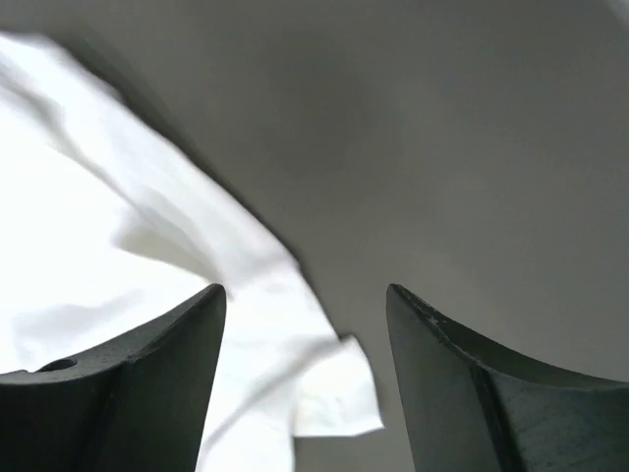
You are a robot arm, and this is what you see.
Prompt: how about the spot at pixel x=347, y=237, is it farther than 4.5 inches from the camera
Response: yep

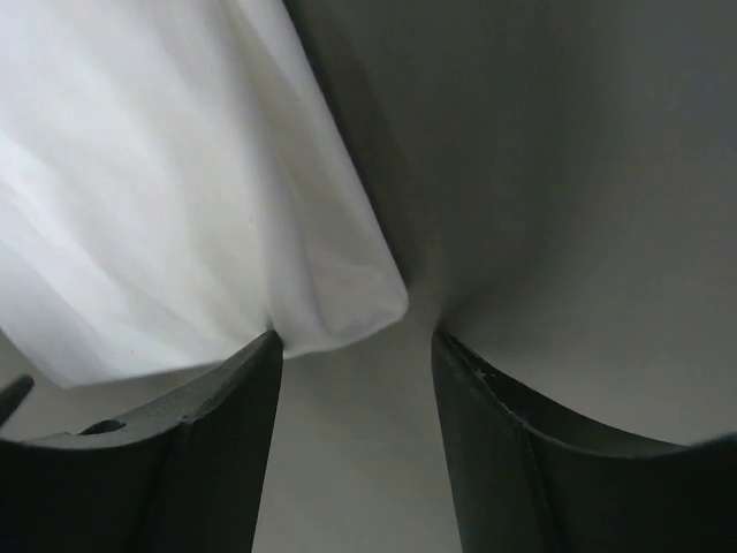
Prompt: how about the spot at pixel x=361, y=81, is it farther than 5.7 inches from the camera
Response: nope

